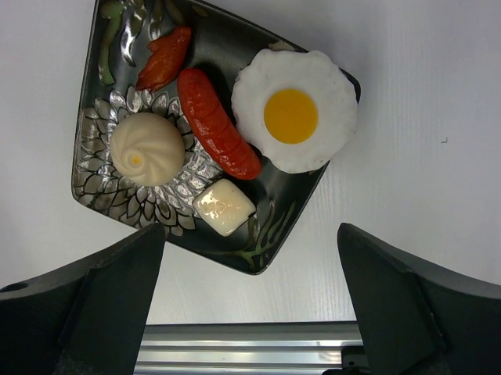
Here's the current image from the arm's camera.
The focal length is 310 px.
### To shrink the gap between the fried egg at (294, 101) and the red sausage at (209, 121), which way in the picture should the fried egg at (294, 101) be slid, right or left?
left

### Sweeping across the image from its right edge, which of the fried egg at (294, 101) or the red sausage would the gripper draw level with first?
the fried egg

